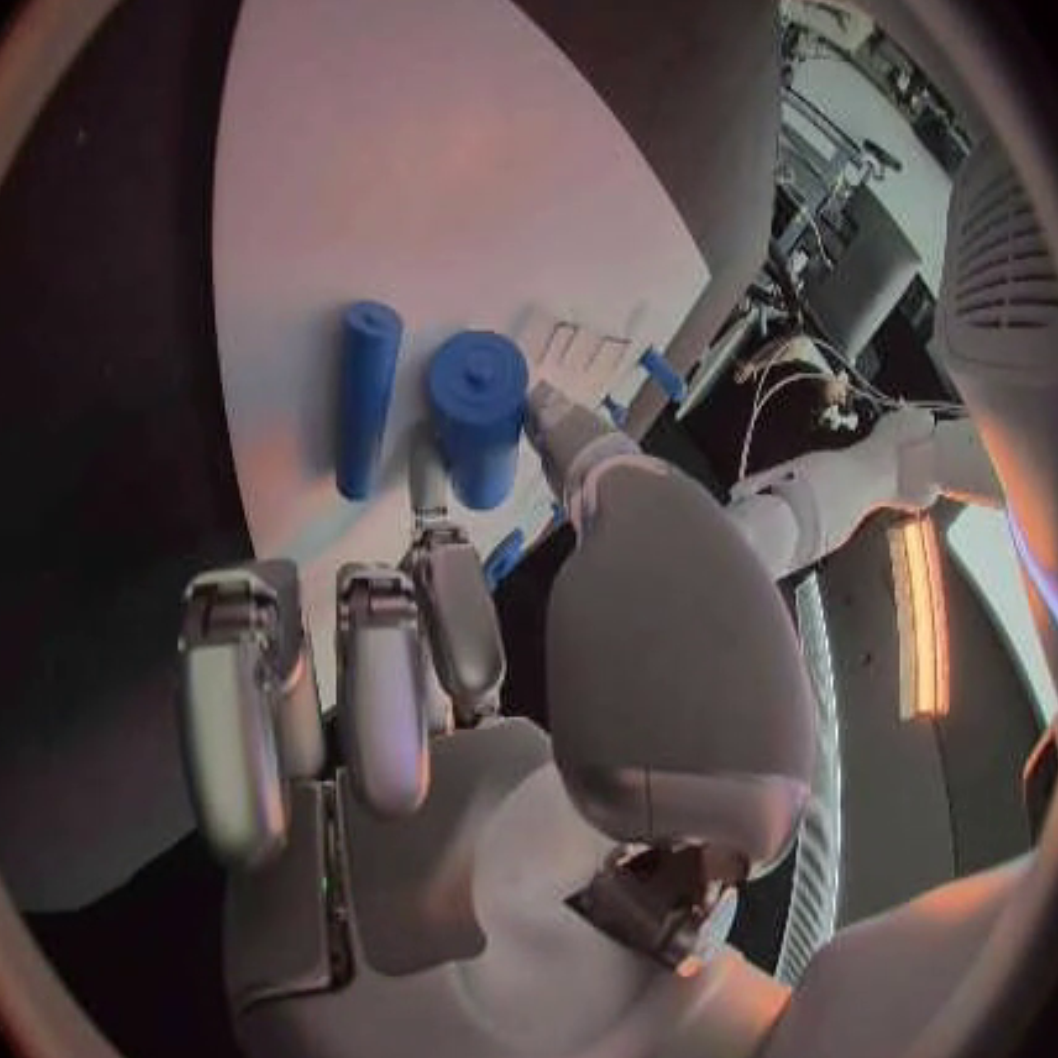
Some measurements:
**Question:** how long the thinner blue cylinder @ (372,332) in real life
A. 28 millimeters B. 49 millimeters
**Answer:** B. 49 millimeters

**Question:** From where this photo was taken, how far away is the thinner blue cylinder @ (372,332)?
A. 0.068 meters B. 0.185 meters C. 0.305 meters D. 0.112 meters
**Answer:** A. 0.068 meters

